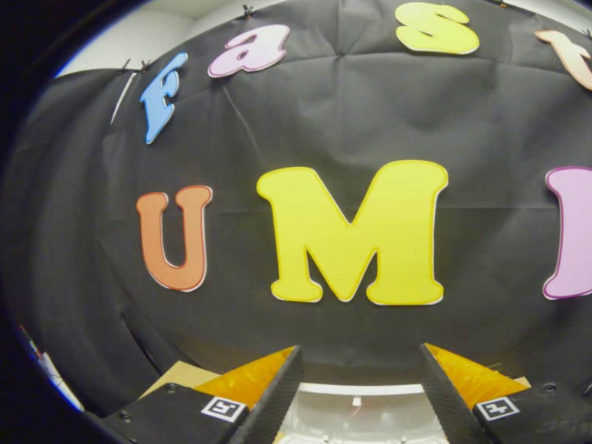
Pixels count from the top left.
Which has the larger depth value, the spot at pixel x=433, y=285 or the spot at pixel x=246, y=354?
the spot at pixel x=246, y=354

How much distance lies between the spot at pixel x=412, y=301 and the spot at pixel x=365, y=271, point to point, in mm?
111 millimeters

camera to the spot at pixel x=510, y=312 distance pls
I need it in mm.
298 millimeters

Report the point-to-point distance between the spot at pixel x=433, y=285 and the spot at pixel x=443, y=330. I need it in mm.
115 millimeters

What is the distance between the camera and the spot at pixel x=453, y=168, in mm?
350 millimeters

